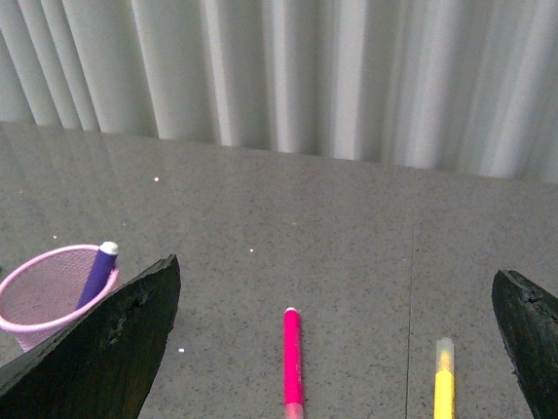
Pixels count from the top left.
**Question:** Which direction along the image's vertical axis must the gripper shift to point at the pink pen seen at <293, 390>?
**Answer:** Down

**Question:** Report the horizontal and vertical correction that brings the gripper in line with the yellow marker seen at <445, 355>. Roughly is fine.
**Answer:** Right: 116 millimeters and down: 230 millimeters

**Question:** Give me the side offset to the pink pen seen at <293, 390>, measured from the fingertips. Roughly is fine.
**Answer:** Left: 18 millimeters

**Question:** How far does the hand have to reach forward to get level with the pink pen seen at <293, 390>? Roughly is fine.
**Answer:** 114 millimeters

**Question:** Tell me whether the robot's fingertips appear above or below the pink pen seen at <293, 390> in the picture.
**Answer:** Above

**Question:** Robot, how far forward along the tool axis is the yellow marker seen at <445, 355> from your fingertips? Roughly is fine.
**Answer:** 148 millimeters

